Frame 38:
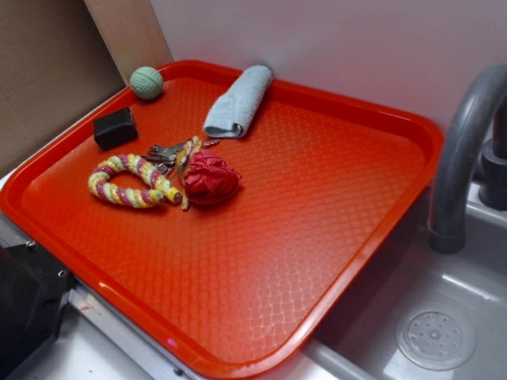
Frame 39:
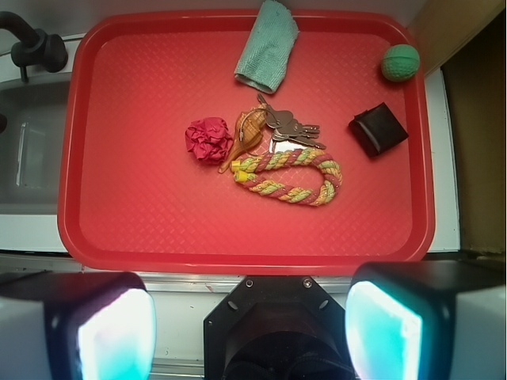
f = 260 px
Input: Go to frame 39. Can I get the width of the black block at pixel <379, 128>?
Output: Approximately 46 mm.
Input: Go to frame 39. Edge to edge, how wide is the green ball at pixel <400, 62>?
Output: 39 mm or so.
